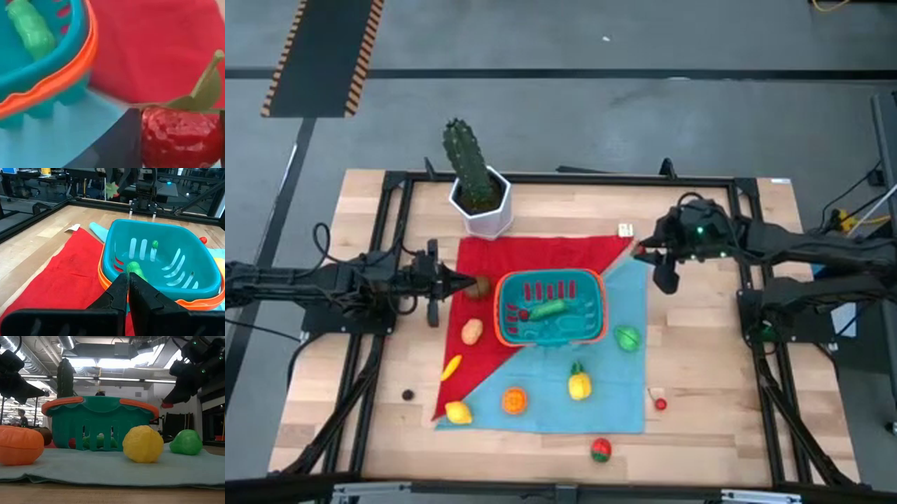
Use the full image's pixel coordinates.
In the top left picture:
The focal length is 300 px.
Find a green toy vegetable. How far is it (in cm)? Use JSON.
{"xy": [30, 24], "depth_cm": 29.1}
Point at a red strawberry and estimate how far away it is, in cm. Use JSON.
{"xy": [176, 149], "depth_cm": 9.5}
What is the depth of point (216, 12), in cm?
31.6
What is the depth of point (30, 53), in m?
0.286
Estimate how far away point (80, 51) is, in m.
0.197
